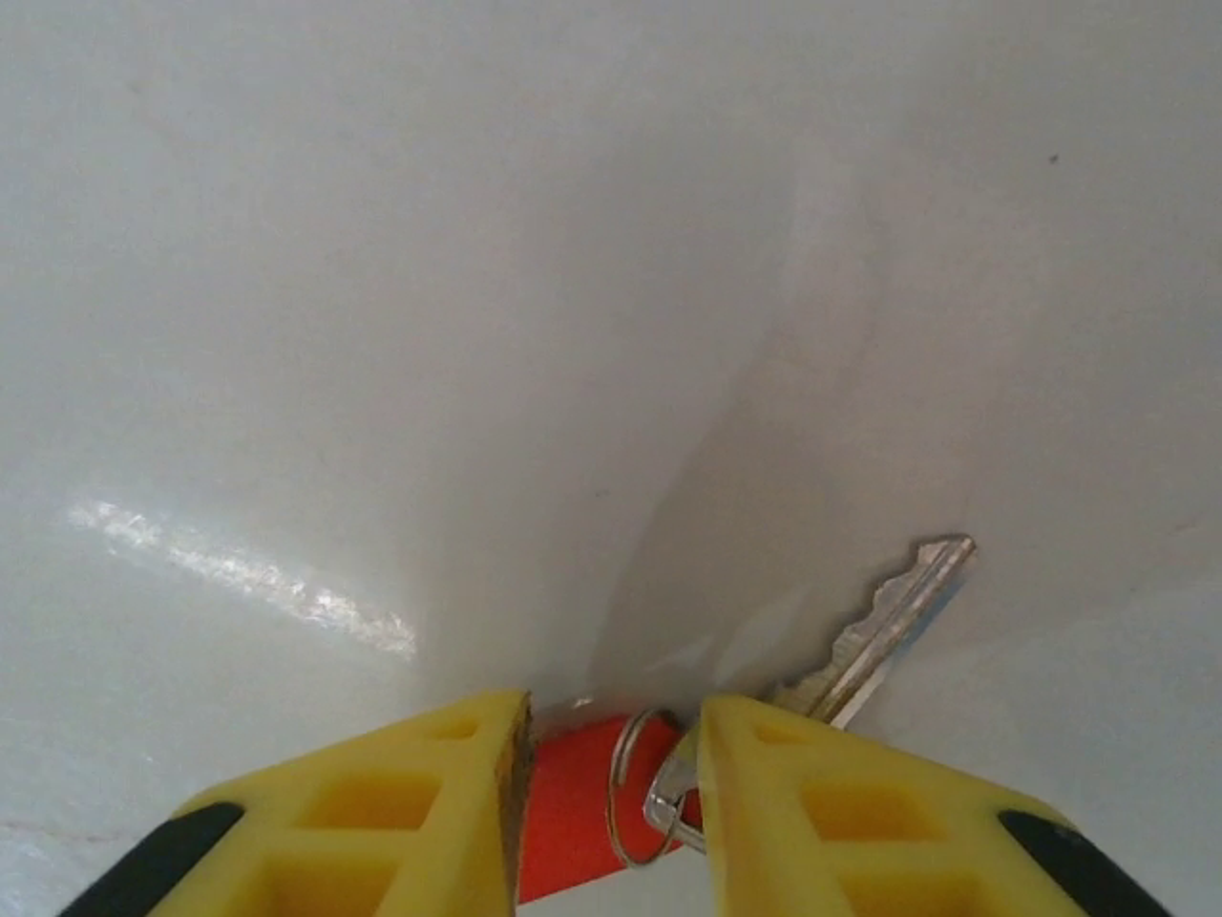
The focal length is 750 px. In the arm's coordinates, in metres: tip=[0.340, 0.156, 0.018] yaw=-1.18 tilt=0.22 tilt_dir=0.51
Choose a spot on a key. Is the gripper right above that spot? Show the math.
Key: at (829, 696)
Spot straight below the gripper: (618, 714)
Offset right in the picture ≈ 0.028 m
Offset up in the picture ≈ 0.004 m
Picture right, in the arm's axes = (cos(yaw), sin(yaw)) = (cos(-1.18), sin(-1.18)) = (0.381, -0.925)
Picture up, in the arm's axes = (-sin(yaw), cos(yaw)) = (0.925, 0.381)
Move = offset right * picture right + offset up * picture up = 0.028 * (0.381, -0.925) + 0.004 * (0.925, 0.381) = (0.014, -0.024) m
Goal = tip + move = (0.340, 0.156) + (0.014, -0.024) = (0.354, 0.132) m
Length of the move = sqrt(0.014^2 + (-0.024)^2) = 0.028 m
Lined up (within 0.02 m)? 0.028 >= 0.02, so no
